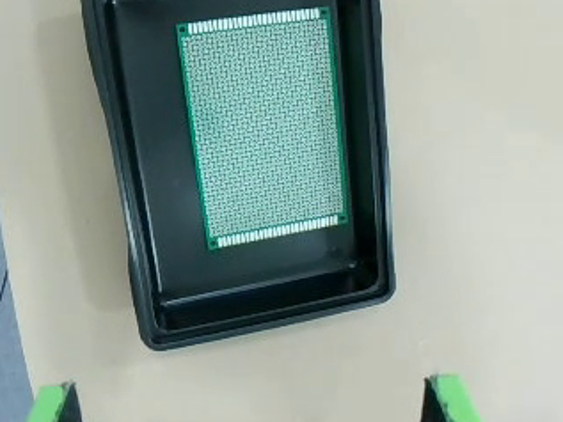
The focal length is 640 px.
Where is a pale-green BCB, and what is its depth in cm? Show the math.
Pixel: (265, 130)
Edges: (252, 14), (280, 235)
Apparent span = √((280 - 252)² + (235 - 14)²) = 223 px
True span ≈ 11.9 cm
Distance = focal length · true span / apparent span = 640 · 11.9 / 223 = 34.2 cm
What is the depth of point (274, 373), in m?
0.374
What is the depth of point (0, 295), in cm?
121.1
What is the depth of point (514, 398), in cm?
43.3
